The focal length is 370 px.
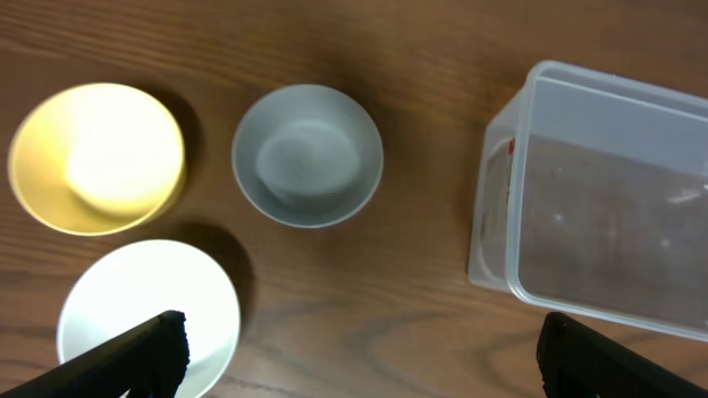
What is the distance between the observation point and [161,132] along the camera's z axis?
31.5cm

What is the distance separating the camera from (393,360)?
1.036ft

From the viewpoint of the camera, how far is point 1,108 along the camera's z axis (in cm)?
31.9

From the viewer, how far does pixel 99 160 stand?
0.32 metres

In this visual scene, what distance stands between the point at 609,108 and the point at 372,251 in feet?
0.79

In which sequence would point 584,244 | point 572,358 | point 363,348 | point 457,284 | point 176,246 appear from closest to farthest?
1. point 572,358
2. point 176,246
3. point 363,348
4. point 457,284
5. point 584,244

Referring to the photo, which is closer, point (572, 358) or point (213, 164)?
point (572, 358)

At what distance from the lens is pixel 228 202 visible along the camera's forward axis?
32.6cm

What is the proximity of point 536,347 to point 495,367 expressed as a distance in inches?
1.73

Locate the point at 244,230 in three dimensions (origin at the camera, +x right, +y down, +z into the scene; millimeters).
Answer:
(-96, 28, 323)

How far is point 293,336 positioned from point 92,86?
255mm

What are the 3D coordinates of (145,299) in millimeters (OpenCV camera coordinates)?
(-170, 83, 300)

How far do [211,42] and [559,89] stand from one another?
31.7cm

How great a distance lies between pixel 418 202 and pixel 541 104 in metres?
0.14

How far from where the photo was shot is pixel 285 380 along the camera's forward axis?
302mm

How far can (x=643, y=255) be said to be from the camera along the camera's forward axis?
0.36 metres

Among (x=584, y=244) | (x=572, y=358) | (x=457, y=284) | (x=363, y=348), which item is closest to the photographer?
(x=572, y=358)

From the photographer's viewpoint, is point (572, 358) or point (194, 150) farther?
point (194, 150)

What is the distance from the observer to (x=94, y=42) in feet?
1.12

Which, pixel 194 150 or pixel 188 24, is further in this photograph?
pixel 188 24

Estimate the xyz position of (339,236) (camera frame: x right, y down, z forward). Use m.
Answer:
(-0.013, 0.034, 0.332)

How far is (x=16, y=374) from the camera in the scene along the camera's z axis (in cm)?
28.0

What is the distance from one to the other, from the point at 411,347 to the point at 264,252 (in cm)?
15.2
